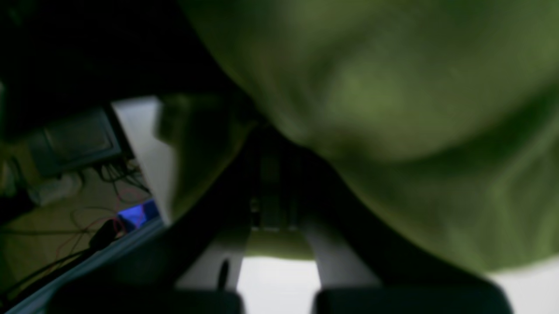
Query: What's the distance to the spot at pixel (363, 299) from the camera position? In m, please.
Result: approximately 0.036 m
